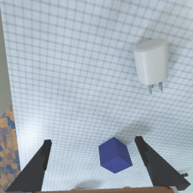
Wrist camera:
Can you tell how far the plug near 152,62 is from the camera (m)? Round it. Digits only. 0.13
which one closer to camera, point 135,77 or the cube near 114,156? point 135,77
So how far away from us is point 183,21 in this picture (m)? Round it. Digits only. 0.14
quick q: point 62,16 farther from cam than point 6,118? No
Which object has the greater depth, point 147,7 or point 187,54? point 187,54
